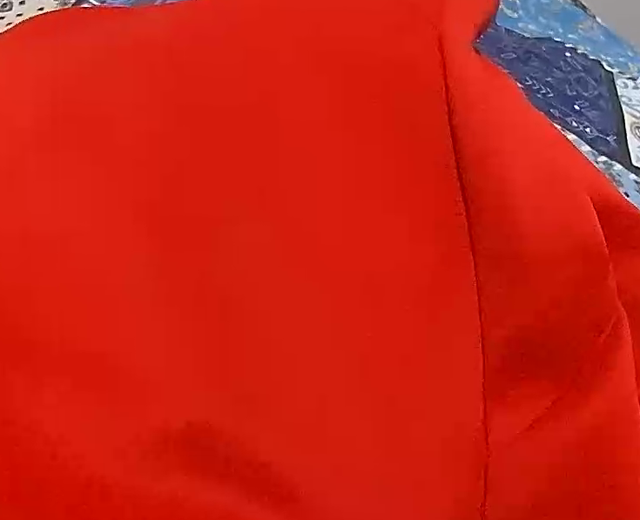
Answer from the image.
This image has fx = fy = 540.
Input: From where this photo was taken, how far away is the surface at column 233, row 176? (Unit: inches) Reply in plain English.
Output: Looks like 5.9 in.
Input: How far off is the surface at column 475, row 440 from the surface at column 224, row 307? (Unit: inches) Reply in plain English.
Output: About 2.6 in apart.
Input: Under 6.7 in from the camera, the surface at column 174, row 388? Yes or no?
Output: yes
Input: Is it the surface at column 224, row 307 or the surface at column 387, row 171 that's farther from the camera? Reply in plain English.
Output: My answer is the surface at column 387, row 171.
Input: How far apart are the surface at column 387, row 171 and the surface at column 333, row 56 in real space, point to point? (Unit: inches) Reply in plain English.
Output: About 2.1 in, straight-line.
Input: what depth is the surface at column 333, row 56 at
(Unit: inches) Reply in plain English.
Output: Estimated at 7.0 in.
